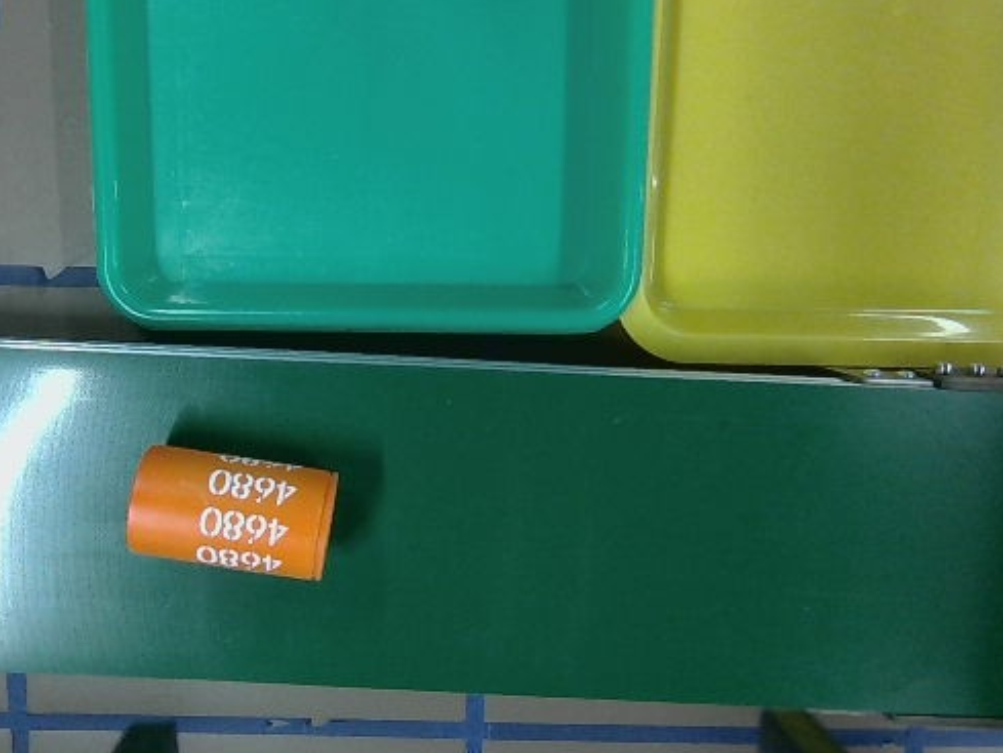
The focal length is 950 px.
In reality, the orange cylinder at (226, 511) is 1.8 in wide.
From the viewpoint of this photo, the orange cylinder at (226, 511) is 15.3 in away.
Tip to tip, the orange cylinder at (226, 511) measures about 3.2 in.
